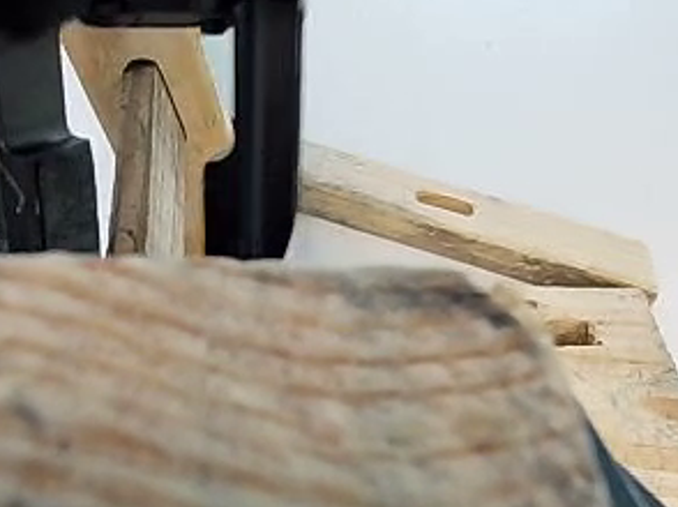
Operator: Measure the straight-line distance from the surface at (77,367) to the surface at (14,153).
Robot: Roughly 8.3 cm.
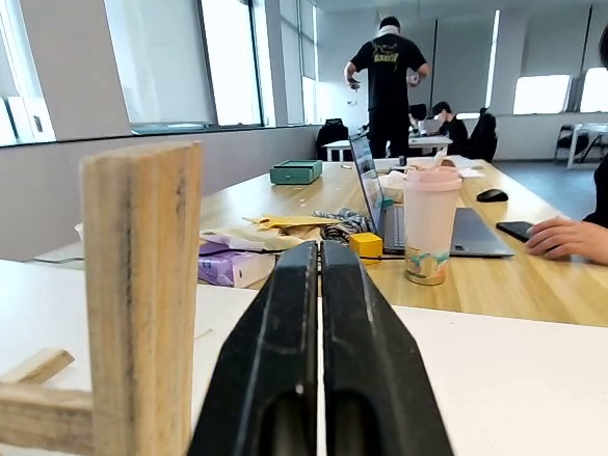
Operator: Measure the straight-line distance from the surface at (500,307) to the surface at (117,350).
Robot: Roughly 46.4 cm.
